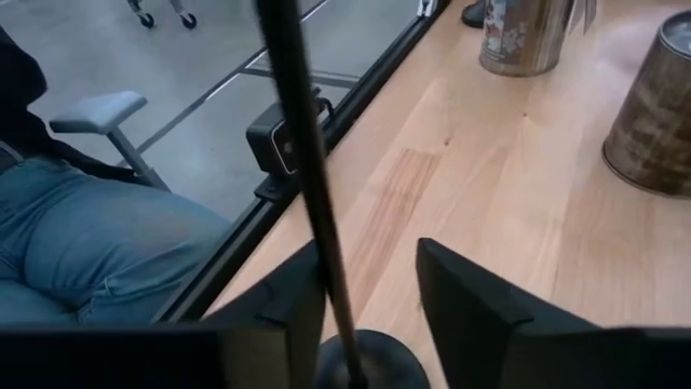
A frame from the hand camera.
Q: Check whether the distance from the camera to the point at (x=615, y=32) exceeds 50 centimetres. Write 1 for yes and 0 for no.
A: 0
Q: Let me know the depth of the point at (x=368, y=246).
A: 24.4 centimetres.
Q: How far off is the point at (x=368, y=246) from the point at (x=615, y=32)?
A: 36.3 centimetres.
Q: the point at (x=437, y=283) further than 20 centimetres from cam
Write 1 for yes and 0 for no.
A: 0
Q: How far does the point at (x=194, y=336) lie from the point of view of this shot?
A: 3.4 centimetres.
